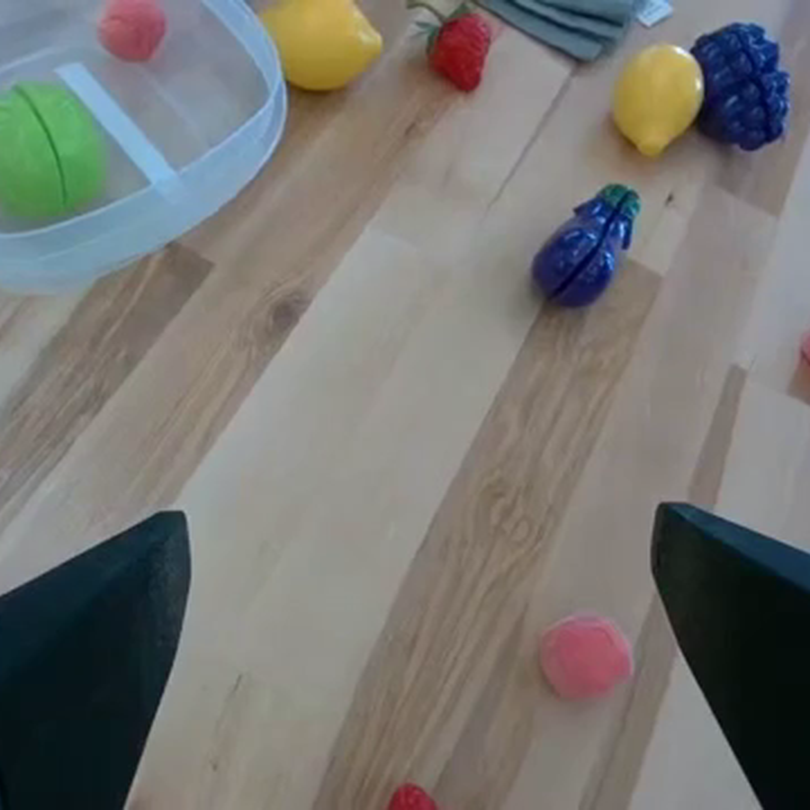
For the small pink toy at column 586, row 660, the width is 3.1cm.
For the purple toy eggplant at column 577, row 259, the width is 2.9cm.
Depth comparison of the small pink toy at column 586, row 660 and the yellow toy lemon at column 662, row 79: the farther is the yellow toy lemon.
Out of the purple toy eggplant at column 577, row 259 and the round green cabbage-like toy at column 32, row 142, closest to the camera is the round green cabbage-like toy.
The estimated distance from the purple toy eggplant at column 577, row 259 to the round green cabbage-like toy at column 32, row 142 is 22.1cm.
